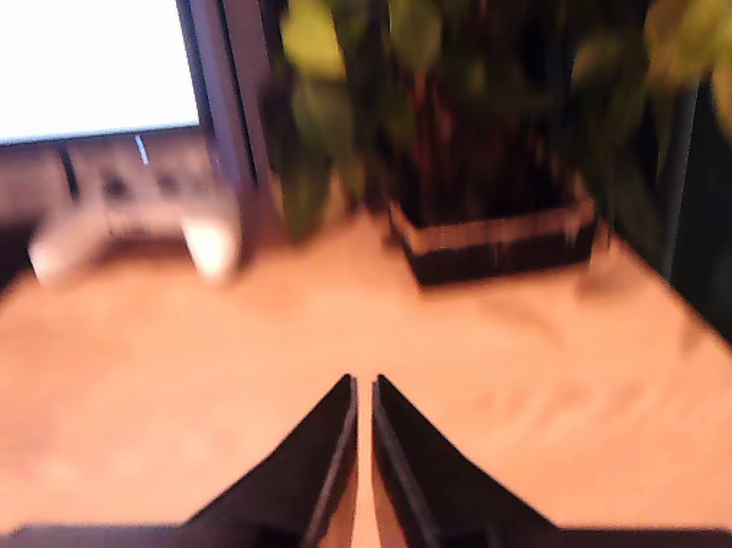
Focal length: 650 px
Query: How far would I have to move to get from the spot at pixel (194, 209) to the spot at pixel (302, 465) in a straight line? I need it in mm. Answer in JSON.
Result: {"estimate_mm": 414}
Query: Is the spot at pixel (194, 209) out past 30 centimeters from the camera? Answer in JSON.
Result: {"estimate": true}
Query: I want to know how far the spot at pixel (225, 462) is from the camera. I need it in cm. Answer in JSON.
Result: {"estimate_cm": 31.7}
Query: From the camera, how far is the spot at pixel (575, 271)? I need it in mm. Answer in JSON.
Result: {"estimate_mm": 428}
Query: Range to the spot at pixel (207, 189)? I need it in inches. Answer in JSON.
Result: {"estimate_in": 20.2}
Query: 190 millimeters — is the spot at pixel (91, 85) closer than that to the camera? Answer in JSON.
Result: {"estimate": false}
